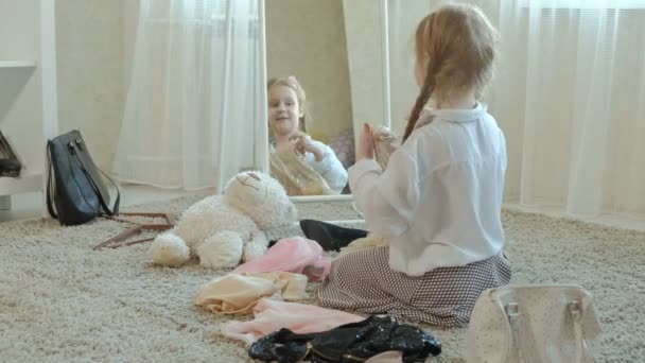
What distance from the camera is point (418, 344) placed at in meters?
1.53

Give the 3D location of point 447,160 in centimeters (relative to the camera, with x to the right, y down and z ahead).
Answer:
(24, -4, 174)

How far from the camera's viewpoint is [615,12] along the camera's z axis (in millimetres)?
2643

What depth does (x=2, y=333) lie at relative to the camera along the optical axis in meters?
1.67

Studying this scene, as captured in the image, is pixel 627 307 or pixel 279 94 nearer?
pixel 627 307

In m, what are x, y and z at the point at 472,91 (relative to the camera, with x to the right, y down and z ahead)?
(0.30, -0.18, 1.79)

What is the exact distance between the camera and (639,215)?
107 inches

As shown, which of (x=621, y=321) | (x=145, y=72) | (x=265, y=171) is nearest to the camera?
(x=621, y=321)

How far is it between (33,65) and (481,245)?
1505 millimetres

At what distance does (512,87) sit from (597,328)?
1550 mm

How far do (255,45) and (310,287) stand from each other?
47.6 inches

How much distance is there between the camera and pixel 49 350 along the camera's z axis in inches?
62.6

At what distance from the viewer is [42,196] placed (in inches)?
110

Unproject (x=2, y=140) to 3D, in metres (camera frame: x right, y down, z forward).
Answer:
(-0.96, -0.12, 2.68)

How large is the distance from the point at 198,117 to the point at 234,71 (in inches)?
11.3

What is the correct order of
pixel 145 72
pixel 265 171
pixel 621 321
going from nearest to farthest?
pixel 621 321
pixel 265 171
pixel 145 72

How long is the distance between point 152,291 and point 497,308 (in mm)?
828

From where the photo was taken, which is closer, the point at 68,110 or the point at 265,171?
the point at 265,171

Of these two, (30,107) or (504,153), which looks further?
(30,107)

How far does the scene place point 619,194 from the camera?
275 cm

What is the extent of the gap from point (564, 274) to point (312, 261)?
1.96 feet

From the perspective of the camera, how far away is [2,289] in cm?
192

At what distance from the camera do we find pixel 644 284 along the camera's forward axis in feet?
6.59
